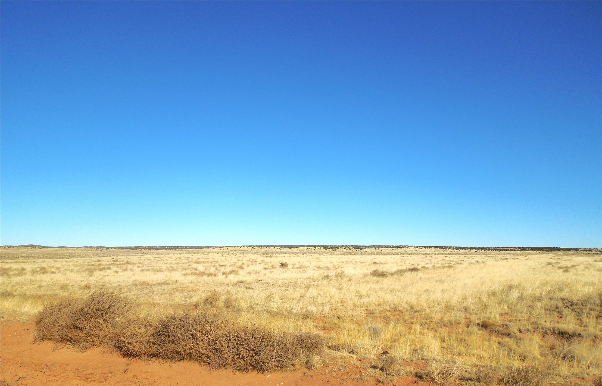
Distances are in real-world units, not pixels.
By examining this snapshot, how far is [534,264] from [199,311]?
131 feet

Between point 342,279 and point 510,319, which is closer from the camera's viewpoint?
point 510,319

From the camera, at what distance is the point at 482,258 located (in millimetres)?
51906

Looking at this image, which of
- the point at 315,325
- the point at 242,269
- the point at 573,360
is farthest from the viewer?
the point at 242,269

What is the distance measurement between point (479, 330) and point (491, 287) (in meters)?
8.51

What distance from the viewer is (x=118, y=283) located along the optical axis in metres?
21.6

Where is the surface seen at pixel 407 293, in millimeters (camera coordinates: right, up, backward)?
(5458, -5144, -16781)

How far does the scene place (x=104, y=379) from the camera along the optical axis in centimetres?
686

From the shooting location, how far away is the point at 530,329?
10508 mm

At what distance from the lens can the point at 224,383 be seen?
6.65 meters

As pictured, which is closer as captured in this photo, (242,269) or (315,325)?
(315,325)

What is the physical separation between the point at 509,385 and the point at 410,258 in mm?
46982

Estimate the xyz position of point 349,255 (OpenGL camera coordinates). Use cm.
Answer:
(912, -1172, -6088)

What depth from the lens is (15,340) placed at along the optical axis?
30.8ft

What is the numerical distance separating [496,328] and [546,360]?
11.6 feet

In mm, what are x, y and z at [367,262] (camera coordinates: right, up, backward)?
(8509, -8873, -41750)

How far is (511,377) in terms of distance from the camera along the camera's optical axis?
6098 millimetres

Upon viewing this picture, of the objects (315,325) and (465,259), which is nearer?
(315,325)

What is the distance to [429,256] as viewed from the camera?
5944 centimetres

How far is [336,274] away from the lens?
85.0ft

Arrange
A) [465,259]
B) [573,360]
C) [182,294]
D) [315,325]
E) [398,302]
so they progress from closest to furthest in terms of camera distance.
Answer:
[573,360], [315,325], [398,302], [182,294], [465,259]

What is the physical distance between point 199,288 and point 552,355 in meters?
16.9

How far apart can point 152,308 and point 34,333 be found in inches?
158
